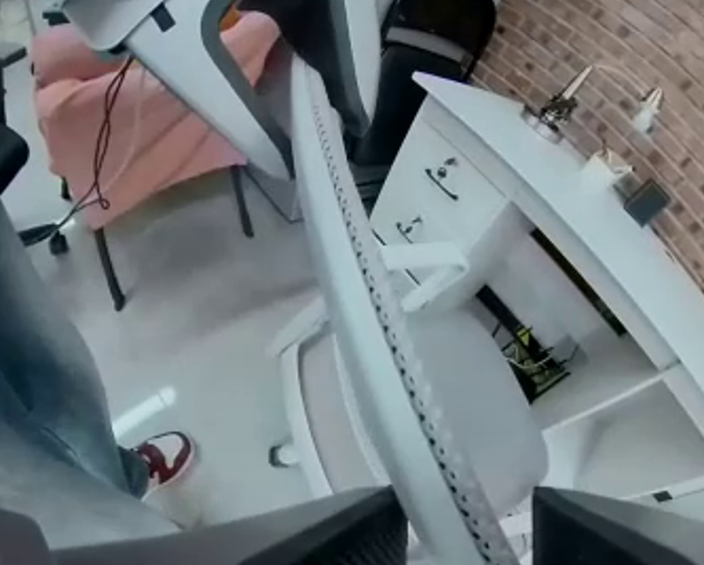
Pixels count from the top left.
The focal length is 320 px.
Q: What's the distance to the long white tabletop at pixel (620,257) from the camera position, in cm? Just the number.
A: 50.1
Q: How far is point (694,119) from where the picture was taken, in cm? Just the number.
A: 55.5
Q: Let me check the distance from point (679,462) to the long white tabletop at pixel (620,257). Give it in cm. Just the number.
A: 58.8
